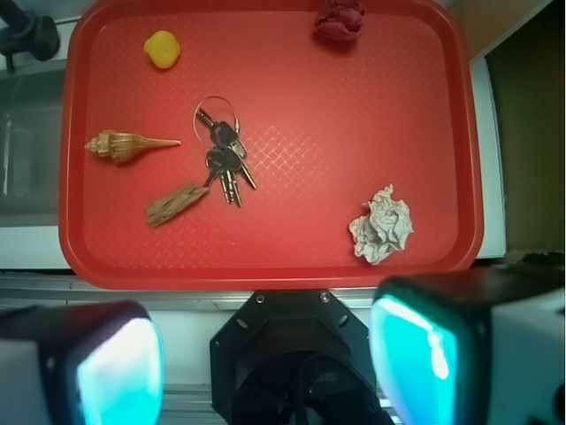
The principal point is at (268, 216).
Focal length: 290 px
Input: Estimate the camera-relative 3D coordinates of the yellow duck. Units: cm. Axes: x right, y down, z forward.
Output: (-10.2, -16.2, 27.0)
Input: Compute the position of the tan spiral seashell relative to the camera in cm. Axis convention: x right, y down, z forward.
Output: (-13.4, -6.5, 26.5)
Input: What is the position of the red crumpled ball expressed in the camera frame? Axes: x right, y down, z forward. Answer in cm.
Output: (6.6, -18.5, 26.3)
